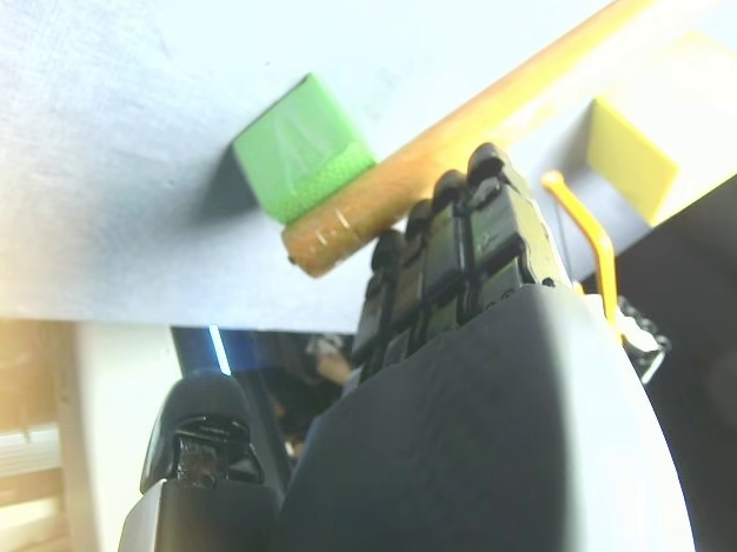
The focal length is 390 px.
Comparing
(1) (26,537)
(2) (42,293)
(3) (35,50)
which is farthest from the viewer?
(1) (26,537)

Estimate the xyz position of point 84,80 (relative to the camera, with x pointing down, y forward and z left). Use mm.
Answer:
(-81, 170, 118)

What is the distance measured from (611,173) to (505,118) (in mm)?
280

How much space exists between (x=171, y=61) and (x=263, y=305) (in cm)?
21.2

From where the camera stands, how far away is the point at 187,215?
24.5cm

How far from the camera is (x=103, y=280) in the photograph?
0.836 ft

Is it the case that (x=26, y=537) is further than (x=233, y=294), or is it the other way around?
(x=26, y=537)

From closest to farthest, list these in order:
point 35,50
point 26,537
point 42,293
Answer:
1. point 35,50
2. point 42,293
3. point 26,537

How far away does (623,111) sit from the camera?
31.5cm

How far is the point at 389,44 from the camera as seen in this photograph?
0.217 metres

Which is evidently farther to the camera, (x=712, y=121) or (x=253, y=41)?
(x=712, y=121)

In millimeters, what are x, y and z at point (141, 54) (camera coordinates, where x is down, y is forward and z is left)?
(-93, 172, 95)

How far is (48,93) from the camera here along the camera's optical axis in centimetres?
16.8

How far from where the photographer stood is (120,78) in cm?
17.5

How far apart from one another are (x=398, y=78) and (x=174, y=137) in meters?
0.128

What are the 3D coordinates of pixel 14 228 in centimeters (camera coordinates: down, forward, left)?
(-2.3, 20.4, 17.7)

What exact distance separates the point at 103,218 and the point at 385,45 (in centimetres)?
18.1

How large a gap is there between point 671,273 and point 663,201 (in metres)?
0.593

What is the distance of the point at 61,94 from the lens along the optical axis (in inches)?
6.71

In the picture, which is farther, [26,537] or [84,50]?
[26,537]

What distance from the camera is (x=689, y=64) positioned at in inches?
12.47

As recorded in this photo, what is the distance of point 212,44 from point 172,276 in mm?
155

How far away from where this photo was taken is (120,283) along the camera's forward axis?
10.32 inches
